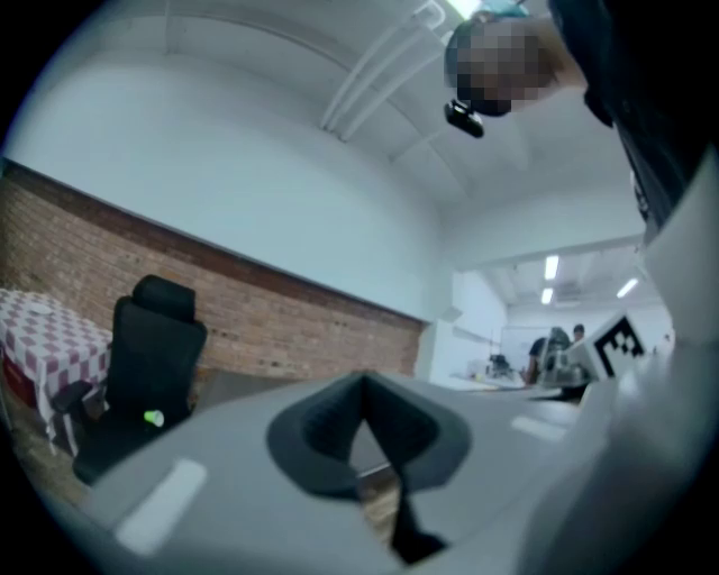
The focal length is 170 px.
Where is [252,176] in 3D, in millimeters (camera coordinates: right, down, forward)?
(-644, -670, 817)

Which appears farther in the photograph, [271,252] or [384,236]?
[384,236]

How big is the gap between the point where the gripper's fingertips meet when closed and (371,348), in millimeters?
1343

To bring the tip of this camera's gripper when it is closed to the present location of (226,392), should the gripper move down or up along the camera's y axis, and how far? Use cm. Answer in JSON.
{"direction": "down", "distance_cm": 39.7}

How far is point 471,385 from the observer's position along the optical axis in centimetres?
152.4

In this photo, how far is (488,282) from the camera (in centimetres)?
323.6

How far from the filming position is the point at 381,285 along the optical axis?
1.33 meters

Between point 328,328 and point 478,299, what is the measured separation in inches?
109.15

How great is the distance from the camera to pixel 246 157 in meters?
0.79

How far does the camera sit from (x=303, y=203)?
1010 mm

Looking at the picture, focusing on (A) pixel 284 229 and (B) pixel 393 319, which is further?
(B) pixel 393 319

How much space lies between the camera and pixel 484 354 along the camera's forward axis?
2.99 meters

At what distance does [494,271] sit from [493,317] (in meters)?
1.06

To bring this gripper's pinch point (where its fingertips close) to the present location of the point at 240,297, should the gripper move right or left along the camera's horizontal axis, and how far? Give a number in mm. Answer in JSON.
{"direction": "left", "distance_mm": 687}

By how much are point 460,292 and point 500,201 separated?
1197 millimetres

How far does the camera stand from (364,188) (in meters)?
1.34

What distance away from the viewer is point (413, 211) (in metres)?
1.74

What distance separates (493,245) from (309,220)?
177.6cm

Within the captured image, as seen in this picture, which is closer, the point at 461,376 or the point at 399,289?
the point at 399,289

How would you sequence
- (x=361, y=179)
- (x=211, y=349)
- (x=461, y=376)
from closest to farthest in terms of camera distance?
(x=211, y=349)
(x=361, y=179)
(x=461, y=376)

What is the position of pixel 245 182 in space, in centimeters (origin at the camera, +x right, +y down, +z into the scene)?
(-66.8, -62.1, 79.4)

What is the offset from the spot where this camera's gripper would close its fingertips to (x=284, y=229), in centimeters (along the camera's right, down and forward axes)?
(-44.6, -39.8, 81.6)

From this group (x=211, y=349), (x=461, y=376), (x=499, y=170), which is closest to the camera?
(x=211, y=349)

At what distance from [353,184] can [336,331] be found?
1.17m

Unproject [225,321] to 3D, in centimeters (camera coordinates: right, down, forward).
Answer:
(-74.6, 18.9, 79.6)

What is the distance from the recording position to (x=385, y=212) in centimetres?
145.7

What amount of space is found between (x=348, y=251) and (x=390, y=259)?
415mm
